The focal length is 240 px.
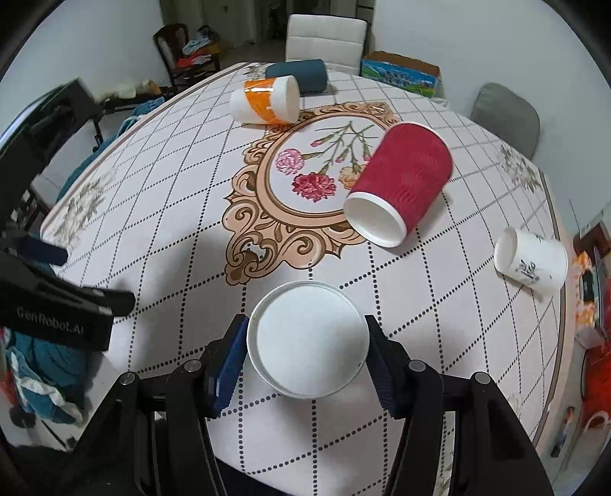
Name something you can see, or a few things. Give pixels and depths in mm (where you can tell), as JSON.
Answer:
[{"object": "white paper cup", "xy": [307, 336], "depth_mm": 99}, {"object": "dark blue cup", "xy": [298, 76]}, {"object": "small white cup", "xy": [531, 259]}, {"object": "table", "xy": [153, 191], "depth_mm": 263}, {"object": "orange-banded cup", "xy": [267, 100], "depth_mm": 261}, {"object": "red ribbed cup", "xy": [400, 186], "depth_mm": 176}]

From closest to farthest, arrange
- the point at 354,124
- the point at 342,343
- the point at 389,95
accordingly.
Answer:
1. the point at 342,343
2. the point at 354,124
3. the point at 389,95

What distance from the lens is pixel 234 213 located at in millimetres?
242

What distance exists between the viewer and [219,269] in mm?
213

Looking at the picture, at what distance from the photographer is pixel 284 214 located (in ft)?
0.79

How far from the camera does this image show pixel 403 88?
30.38 inches

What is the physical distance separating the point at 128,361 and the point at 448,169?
371 millimetres

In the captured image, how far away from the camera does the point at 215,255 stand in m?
0.22

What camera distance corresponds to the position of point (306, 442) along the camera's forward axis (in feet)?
0.47

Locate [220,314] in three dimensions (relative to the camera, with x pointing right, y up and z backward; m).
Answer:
(-0.073, -0.048, -0.193)

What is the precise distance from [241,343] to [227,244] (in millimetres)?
147

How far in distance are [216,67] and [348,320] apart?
272.6cm

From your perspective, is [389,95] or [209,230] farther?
[389,95]

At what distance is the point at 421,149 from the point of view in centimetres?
18.4

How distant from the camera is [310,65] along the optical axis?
0.32 meters

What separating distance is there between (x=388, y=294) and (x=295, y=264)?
90 mm

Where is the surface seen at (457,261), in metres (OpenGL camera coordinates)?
(0.167, -0.002, -0.217)

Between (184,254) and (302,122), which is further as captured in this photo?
(302,122)
